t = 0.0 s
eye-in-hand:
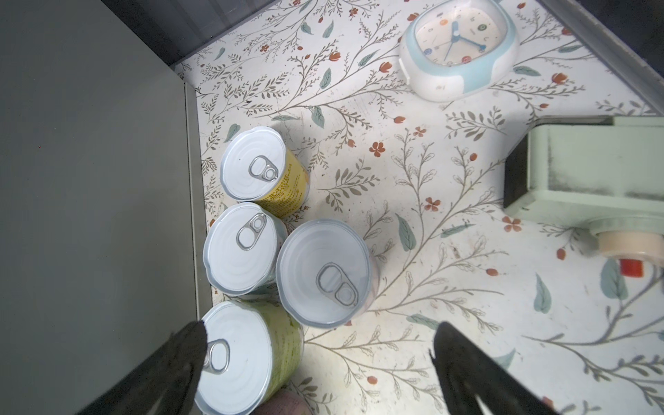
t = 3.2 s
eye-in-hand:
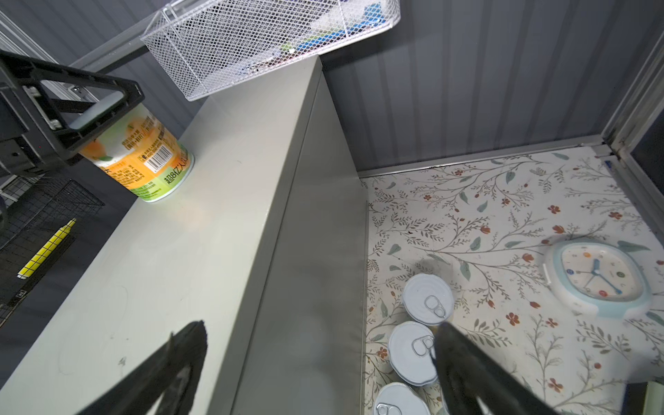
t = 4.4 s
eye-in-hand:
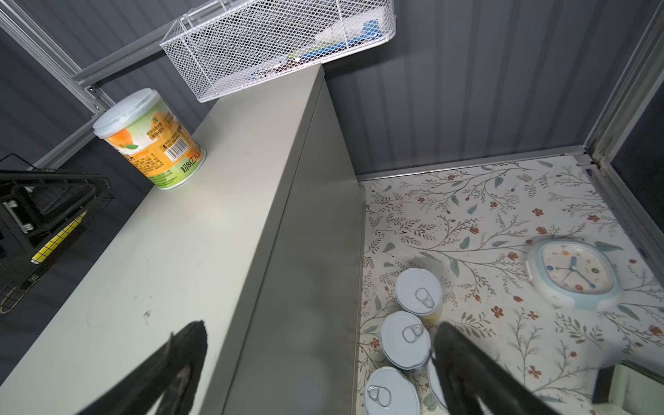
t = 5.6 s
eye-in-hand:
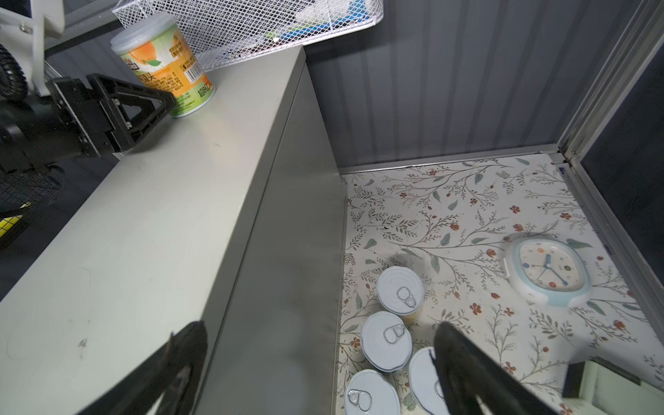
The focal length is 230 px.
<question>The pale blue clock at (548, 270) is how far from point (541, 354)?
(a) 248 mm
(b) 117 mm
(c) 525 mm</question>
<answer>b</answer>
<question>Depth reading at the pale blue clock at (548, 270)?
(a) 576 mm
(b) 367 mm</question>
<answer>b</answer>
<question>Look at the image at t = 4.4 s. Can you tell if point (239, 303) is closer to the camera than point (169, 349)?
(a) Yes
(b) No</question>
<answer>b</answer>
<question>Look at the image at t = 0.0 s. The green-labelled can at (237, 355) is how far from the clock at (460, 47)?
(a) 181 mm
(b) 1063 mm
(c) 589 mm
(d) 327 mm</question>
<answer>d</answer>
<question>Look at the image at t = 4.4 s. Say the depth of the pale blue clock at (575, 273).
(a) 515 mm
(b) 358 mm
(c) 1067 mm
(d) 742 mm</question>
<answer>b</answer>
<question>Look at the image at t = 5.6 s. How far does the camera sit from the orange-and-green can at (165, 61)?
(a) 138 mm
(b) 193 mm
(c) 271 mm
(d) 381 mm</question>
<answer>c</answer>
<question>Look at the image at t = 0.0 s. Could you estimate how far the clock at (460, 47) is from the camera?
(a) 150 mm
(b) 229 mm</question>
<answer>b</answer>
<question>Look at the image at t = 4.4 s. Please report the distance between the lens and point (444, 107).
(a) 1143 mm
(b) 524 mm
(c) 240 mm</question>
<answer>b</answer>
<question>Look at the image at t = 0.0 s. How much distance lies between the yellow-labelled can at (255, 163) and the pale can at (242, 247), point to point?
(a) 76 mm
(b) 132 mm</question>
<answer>a</answer>
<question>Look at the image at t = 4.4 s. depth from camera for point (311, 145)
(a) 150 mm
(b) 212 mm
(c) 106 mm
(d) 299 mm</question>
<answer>d</answer>
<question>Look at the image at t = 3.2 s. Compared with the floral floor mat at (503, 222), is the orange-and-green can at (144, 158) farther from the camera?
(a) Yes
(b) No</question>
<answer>b</answer>
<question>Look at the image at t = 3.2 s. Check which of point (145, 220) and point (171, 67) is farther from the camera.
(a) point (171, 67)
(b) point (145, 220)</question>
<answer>a</answer>
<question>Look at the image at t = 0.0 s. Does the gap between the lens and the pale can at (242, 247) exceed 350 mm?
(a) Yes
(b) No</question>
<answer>b</answer>
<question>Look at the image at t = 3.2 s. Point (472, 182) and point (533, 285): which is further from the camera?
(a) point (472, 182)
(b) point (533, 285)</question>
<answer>a</answer>
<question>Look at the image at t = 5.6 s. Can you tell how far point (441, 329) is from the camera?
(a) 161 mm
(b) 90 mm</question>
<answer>b</answer>
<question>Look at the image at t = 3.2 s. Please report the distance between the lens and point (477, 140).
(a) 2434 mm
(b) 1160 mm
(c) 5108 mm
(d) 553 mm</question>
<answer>d</answer>
